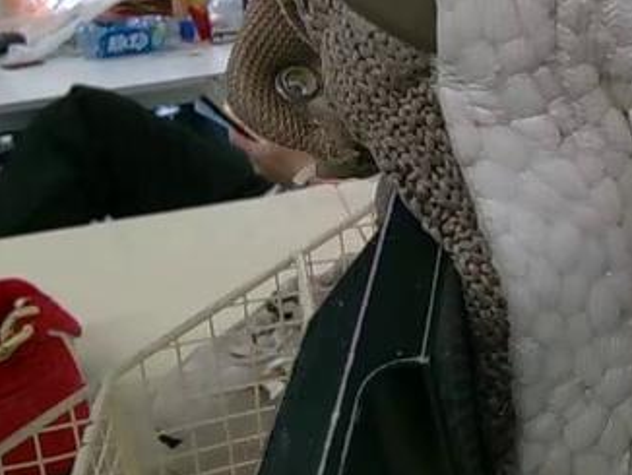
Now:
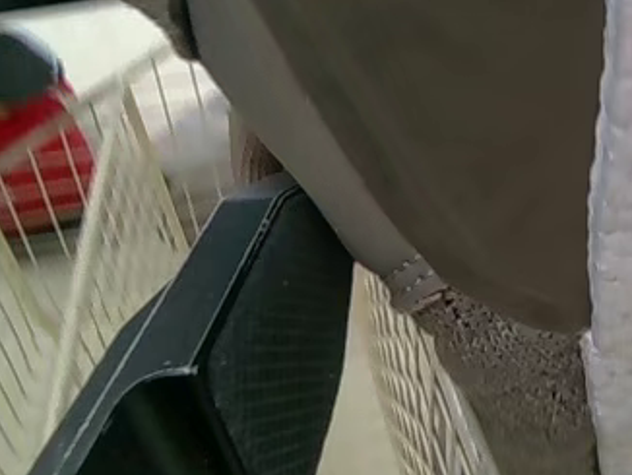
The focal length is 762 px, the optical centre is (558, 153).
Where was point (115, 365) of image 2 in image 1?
on the gripper
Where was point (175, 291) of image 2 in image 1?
on the gripper
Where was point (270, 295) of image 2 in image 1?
on the gripper
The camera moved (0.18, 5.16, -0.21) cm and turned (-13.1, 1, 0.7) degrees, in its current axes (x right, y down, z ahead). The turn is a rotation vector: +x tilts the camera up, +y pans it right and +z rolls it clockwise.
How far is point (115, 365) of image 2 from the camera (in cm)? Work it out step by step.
In image 1: it moves with the camera, so can't triangulate
Depth by eye ≈ 6.0 cm
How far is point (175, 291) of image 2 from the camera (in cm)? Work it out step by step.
In image 1: it moves with the camera, so can't triangulate
Depth by eye ≈ 6.6 cm
